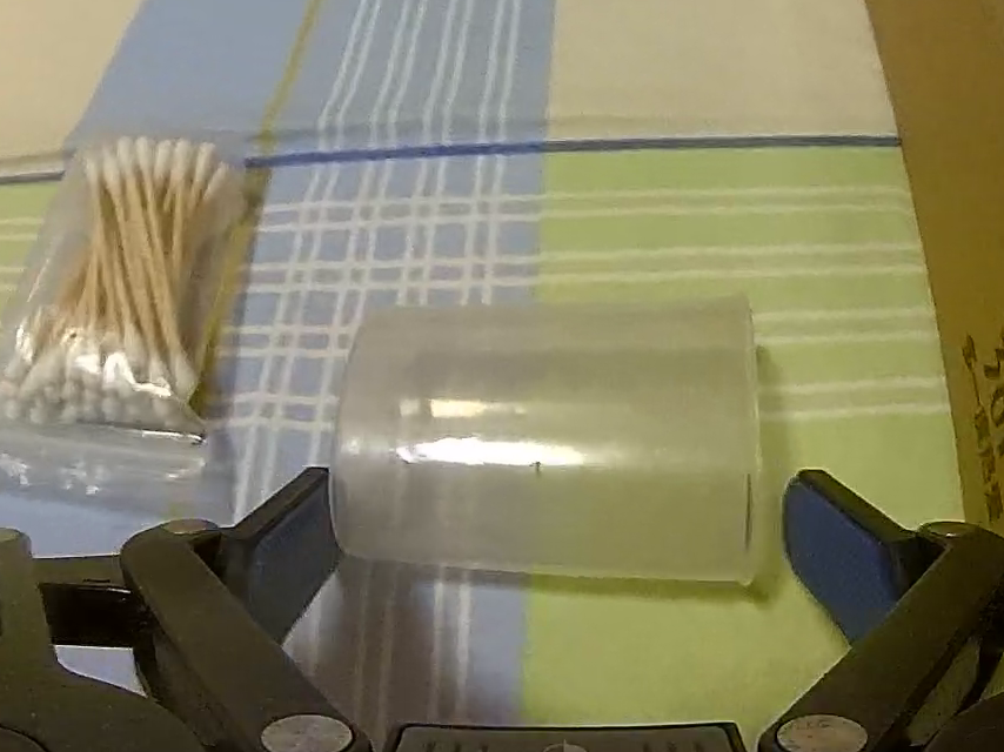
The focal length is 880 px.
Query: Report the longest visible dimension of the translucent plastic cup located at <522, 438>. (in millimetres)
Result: 63 mm
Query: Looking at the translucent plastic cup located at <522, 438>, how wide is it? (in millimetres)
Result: 43 mm
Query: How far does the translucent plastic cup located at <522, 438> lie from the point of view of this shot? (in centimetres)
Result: 12.9 cm
